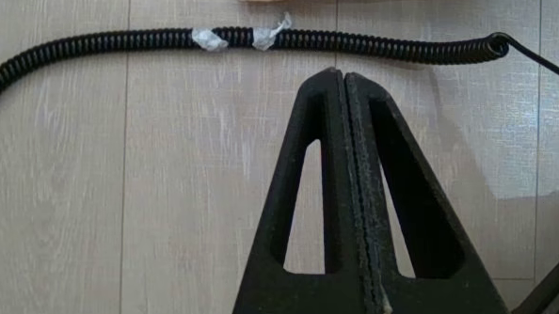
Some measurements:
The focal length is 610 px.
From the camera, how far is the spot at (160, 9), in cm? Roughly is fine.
61cm
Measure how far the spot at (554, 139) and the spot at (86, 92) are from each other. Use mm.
475mm
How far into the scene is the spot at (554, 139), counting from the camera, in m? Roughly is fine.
0.61m
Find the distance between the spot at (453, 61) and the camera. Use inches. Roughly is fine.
22in
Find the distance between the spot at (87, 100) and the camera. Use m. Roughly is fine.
0.61m
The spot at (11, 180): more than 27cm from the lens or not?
Yes
